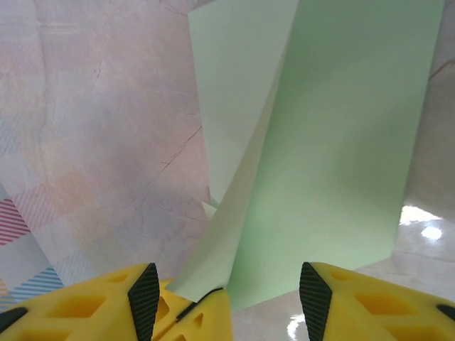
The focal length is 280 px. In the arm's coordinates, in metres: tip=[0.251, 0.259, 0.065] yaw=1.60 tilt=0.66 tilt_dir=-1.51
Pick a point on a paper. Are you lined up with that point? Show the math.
Paper: pixel (327, 142)
Where the gripper would land if lowered straight down: (297, 205)
Offset right in the image ≈ 0.009 m
Offset up in the image ≈ 0.033 m
Image right, in the arm's axes = (cos(yaw), sin(yaw)) = (cos(1.60), sin(1.60)) = (-0.029, 1.000)
Image up, in the arm's axes = (-sin(yaw), cos(yaw)) = (-1.000, -0.029)
Move = offset right * image right + offset up * image up = 0.009 * (-0.029, 1.000) + 0.033 * (-1.000, -0.029) = (-0.033, 0.008) m
Goal = tip + move = (0.251, 0.259) + (-0.033, 0.008) = (0.218, 0.267) m
Distance to move = sqrt((-0.033)^2 + 0.008^2) = 0.034 m
Lined up (within 0.02 m)? 0.034 >= 0.02, so no
